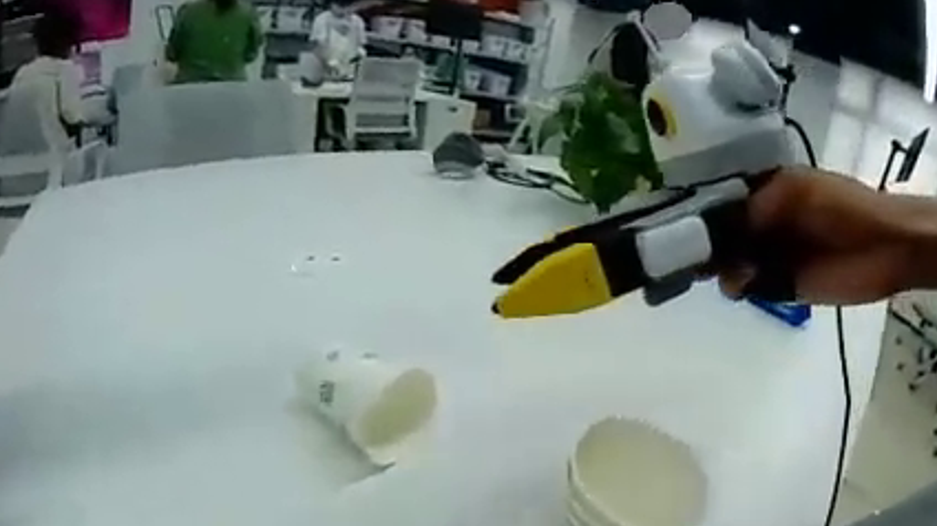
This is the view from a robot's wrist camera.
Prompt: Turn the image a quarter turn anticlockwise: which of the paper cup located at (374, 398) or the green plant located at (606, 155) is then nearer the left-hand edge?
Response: the green plant

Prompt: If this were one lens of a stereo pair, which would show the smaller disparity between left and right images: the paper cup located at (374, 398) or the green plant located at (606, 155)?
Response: the green plant

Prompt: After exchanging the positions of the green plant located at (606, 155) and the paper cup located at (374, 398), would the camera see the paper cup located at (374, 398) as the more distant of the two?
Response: yes

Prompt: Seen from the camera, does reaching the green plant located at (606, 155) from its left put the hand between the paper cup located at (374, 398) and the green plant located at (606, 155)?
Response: yes

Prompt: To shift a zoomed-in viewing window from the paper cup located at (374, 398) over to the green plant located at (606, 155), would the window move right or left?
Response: right

